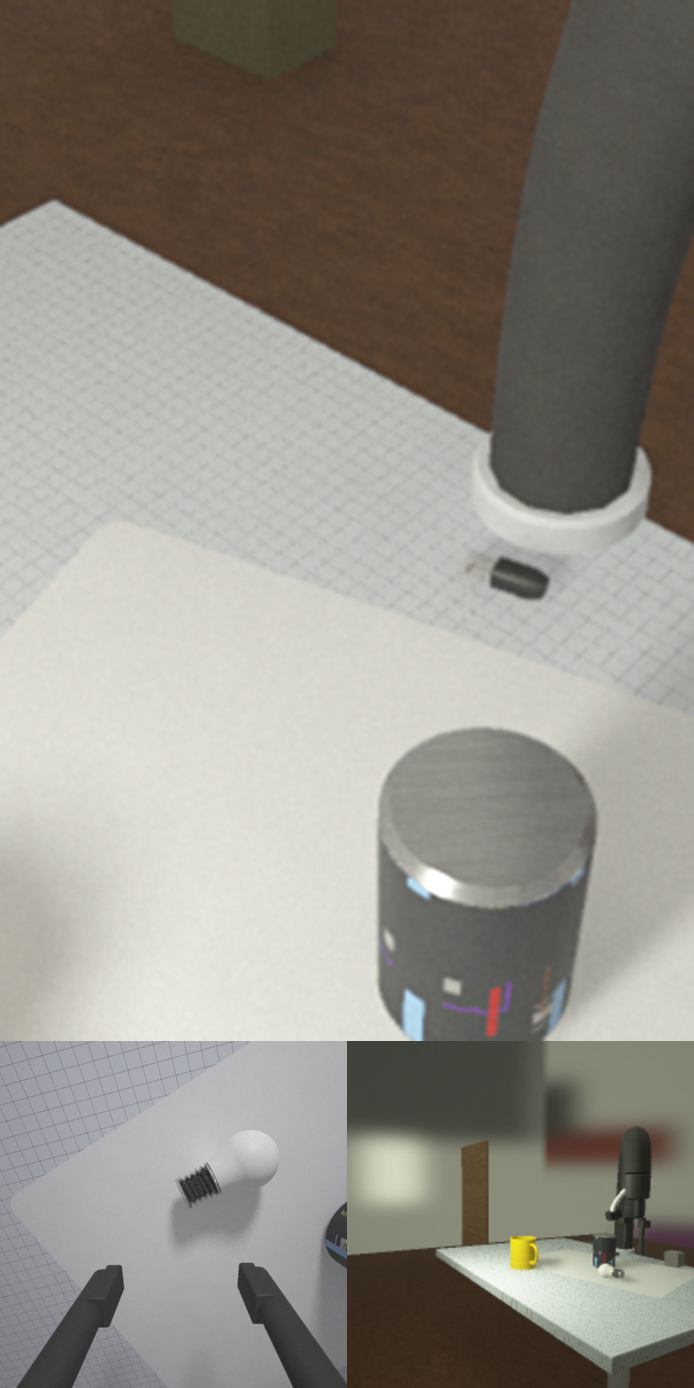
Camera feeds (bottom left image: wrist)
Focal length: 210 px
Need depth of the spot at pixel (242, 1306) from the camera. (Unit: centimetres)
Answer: It's about 21.7 cm away.
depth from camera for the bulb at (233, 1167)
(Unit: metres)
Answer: Its depth is about 0.139 m.
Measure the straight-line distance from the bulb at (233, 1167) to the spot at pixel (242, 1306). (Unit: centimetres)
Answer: Close to 15.0 cm.
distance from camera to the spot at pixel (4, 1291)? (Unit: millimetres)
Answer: Depth: 211 mm.
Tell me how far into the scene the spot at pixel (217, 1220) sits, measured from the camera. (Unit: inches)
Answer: Depth: 7.4 in.
